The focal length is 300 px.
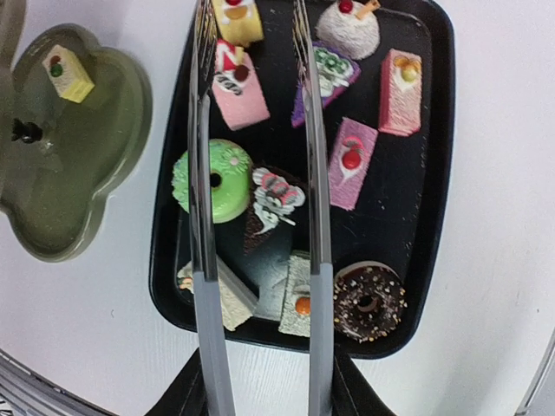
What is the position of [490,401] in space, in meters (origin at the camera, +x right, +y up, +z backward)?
(0.271, -0.239, -0.245)

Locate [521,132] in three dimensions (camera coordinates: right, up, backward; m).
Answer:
(0.260, 0.079, -0.228)

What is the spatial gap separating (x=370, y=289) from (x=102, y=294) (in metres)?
0.267

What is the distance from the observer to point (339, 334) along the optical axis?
0.250m

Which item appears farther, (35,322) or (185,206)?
(35,322)

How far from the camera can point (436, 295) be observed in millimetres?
246

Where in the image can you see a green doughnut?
(217, 182)

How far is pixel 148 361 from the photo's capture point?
0.277 meters

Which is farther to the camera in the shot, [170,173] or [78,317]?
[78,317]

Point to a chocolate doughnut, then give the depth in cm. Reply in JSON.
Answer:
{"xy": [368, 302], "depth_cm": 23.8}

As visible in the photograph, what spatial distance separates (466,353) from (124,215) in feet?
1.259

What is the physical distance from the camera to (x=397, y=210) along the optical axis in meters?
0.246

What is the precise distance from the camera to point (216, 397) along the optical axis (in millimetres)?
70

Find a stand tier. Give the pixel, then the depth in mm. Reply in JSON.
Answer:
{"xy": [78, 165], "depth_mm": 269}

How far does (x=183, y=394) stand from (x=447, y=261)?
260mm

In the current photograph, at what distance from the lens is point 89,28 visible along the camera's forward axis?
0.265m

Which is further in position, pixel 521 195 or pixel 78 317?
pixel 78 317

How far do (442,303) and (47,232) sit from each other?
428mm

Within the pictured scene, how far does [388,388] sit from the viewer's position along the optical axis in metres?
0.255

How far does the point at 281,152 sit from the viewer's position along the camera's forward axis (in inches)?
9.93
